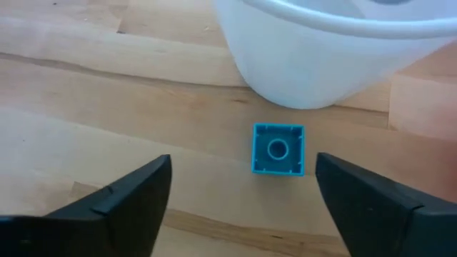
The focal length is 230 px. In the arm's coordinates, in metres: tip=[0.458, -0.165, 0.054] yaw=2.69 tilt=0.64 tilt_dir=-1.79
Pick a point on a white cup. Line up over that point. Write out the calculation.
White cup: at (328, 43)
Where the gripper would land: (255, 173)
Gap right in the picture ≈ 0.029 m
Gap up in the picture ≈ 0.035 m
Picture right, in the arm's axes = (cos(yaw), sin(yaw)) = (cos(2.69), sin(2.69)) = (-0.900, 0.436)
Picture up, in the arm's axes = (-sin(yaw), cos(yaw)) = (-0.436, -0.900)
Move = gap right × picture right + gap up × picture up = 0.029 × (-0.900, 0.436) + 0.035 × (-0.436, -0.900) = (-0.041, -0.019) m
Goal = tip + move = (0.458, -0.165) + (-0.041, -0.019) = (0.417, -0.184) m
Distance to move = √((-0.041)² + (-0.019)²) = 0.045 m
Lined up to begin with (within 0.02 m)? 0.045 ≥ 0.02, so no
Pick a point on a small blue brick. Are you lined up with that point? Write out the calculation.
Small blue brick: at (278, 149)
Where the gripper would land: (255, 173)
Gap right in the picture ≈ 0.015 m
Gap up in the picture ≈ 0.015 m
Picture right, in the arm's axes = (cos(yaw), sin(yaw)) = (cos(2.69), sin(2.69)) = (-0.900, 0.436)
Picture up, in the arm's axes = (-sin(yaw), cos(yaw)) = (-0.436, -0.900)
Move = gap right × picture right + gap up × picture up = 0.015 × (-0.900, 0.436) + 0.015 × (-0.436, -0.900) = (-0.020, -0.007) m
Goal = tip + move = (0.458, -0.165) + (-0.020, -0.007) = (0.438, -0.172) m
Distance to move = √((-0.020)² + (-0.007)²) = 0.021 m
Lined up (within 0.02 m)? 0.021 ≥ 0.02, so no
